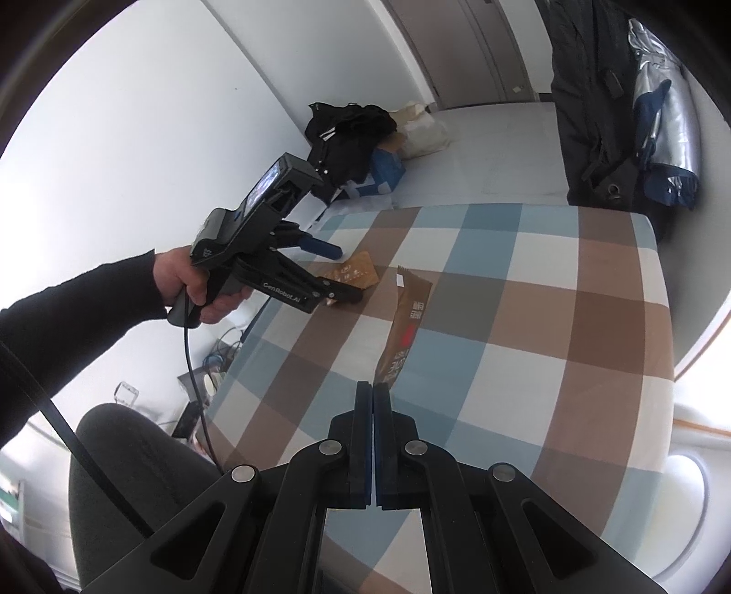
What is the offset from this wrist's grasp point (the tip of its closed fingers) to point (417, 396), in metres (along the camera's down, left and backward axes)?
(0.023, -0.033, -0.077)

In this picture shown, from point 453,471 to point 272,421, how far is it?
23.2 centimetres

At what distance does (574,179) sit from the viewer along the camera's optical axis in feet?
0.898

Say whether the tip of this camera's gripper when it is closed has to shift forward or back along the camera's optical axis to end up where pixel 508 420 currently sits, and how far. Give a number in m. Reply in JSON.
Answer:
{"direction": "forward", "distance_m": 0.034}

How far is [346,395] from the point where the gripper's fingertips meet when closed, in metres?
0.114

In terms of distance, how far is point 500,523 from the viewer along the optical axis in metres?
0.049

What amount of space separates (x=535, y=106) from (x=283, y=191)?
220.3 cm

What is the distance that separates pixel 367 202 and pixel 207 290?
1.007 metres

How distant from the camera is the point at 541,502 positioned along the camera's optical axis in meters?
0.050

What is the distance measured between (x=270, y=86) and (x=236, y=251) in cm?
129.7

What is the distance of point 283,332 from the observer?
1.059 feet

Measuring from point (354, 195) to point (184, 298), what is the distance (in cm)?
132.6

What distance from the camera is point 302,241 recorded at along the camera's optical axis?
31.2cm

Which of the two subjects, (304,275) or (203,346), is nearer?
(304,275)

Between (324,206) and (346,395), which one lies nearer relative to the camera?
(346,395)

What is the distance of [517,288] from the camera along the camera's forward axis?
0.705 ft

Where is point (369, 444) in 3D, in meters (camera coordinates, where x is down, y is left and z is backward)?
(0.041, 0.001, -0.085)

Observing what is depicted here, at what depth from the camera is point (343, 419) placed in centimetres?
9.8

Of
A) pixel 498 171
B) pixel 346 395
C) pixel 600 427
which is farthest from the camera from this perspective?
pixel 498 171

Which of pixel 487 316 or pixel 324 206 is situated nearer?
pixel 487 316

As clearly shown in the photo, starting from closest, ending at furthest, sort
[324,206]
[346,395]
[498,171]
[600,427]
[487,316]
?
[600,427]
[487,316]
[346,395]
[498,171]
[324,206]

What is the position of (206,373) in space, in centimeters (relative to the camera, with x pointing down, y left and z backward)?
(19.5, 58.0, -85.0)

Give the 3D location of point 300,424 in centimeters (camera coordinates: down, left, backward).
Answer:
(9.7, 6.6, -23.8)

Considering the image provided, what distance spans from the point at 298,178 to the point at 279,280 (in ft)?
0.284

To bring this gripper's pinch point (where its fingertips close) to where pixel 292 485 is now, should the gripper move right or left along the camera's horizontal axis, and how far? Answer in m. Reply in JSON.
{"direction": "left", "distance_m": 0.022}

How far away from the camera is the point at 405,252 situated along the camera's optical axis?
11.99 inches

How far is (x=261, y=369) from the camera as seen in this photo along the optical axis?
304 millimetres
